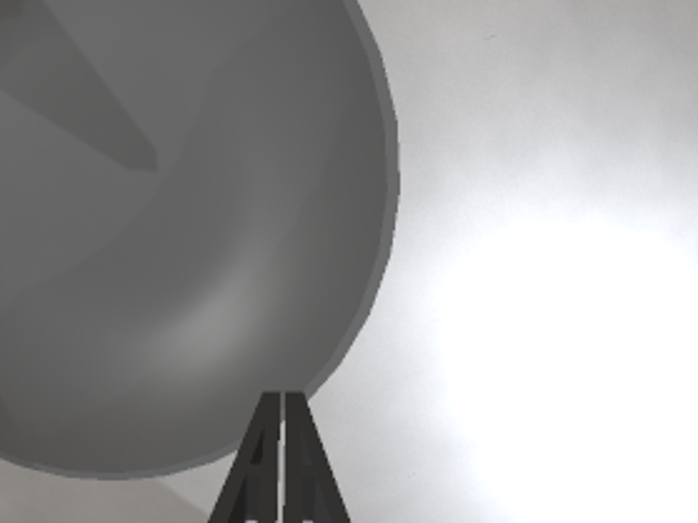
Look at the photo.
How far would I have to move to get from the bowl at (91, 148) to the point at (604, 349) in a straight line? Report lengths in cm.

About 18.5 centimetres.

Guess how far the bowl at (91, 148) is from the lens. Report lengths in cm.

About 16.0 centimetres.

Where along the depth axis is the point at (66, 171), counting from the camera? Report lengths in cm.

About 16.2 centimetres.

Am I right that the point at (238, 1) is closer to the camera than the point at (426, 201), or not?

Yes.

